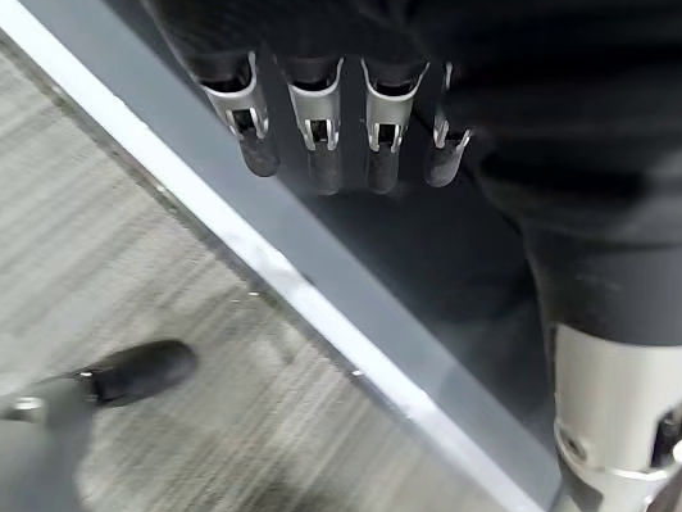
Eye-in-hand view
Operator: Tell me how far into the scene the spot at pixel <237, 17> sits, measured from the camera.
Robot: Depth: 7.3cm.
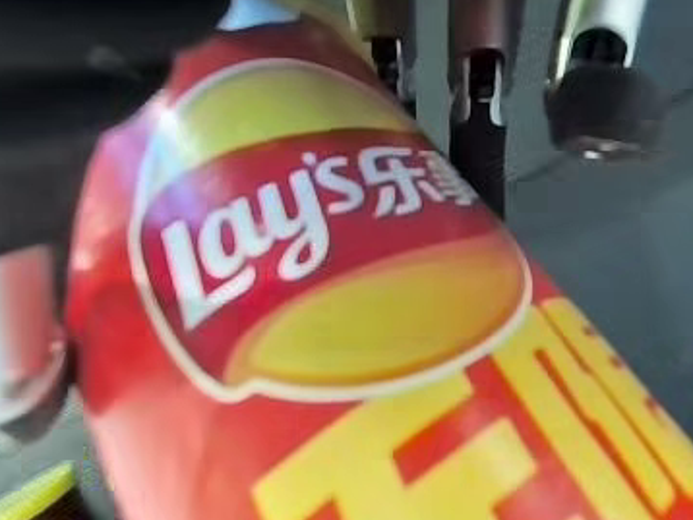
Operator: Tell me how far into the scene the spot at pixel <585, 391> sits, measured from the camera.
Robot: Depth: 6.8cm.
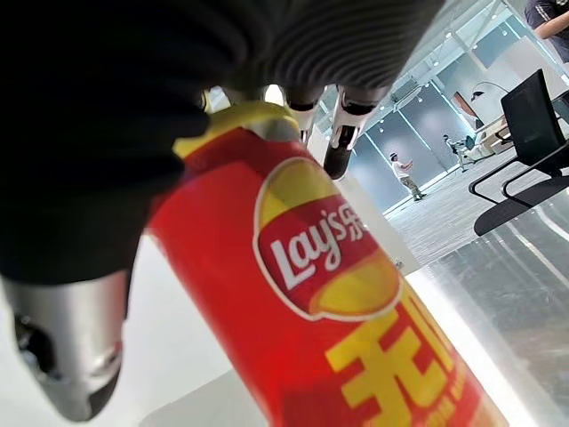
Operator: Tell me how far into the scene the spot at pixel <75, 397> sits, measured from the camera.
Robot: Depth: 6.1cm.
